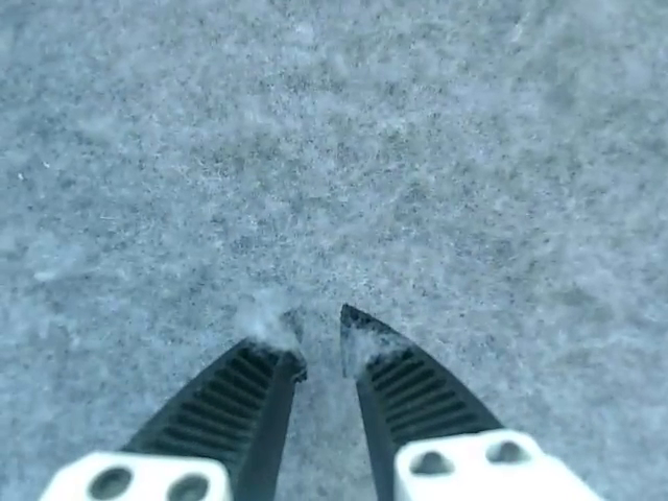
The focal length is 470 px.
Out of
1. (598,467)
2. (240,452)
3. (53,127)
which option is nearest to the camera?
(240,452)

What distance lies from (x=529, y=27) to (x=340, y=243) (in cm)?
8.1

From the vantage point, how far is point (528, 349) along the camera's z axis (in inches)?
5.06

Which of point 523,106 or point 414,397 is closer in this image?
point 414,397

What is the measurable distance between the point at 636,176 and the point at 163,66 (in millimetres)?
140

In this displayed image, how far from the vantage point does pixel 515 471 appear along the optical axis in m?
0.072

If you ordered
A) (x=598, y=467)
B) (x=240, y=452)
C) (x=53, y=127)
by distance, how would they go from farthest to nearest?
1. (x=53, y=127)
2. (x=598, y=467)
3. (x=240, y=452)

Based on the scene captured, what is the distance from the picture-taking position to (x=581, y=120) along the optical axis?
0.430 ft

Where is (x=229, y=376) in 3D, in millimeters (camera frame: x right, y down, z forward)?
(-23, 28, 102)

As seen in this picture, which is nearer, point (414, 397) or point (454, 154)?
point (414, 397)

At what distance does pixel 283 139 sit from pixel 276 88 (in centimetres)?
1.6

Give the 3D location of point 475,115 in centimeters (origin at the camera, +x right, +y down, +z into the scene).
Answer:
(4.0, -3.8, 13.4)

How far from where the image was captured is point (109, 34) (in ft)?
0.481

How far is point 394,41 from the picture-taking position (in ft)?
0.451

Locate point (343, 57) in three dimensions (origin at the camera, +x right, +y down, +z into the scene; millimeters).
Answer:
(3, -56, 139)

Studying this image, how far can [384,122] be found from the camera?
136 millimetres

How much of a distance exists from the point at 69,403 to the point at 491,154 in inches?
5.58

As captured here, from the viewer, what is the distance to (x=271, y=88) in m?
0.140

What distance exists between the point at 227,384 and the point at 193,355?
0.134 feet

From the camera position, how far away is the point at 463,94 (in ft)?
0.441

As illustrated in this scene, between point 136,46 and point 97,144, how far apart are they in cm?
3.2

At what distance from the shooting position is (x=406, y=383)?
0.100m
